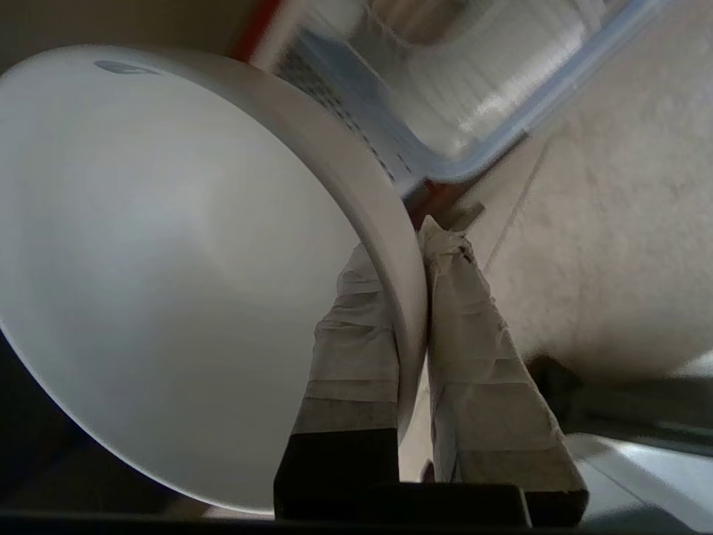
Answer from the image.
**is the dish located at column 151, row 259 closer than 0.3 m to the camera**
Yes

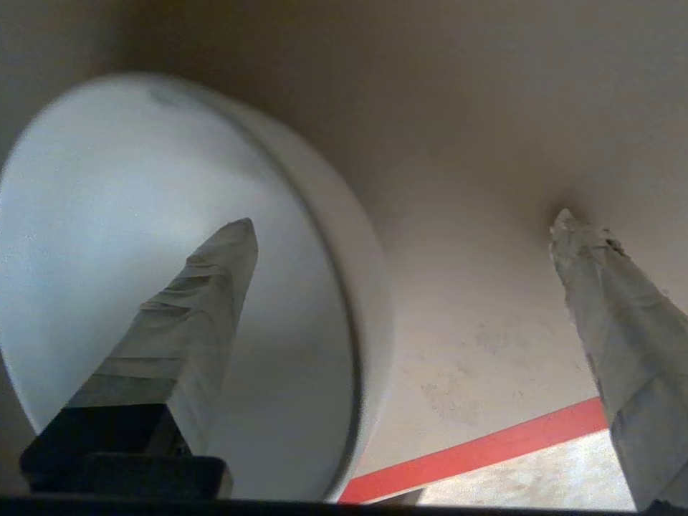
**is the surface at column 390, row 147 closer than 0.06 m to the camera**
No

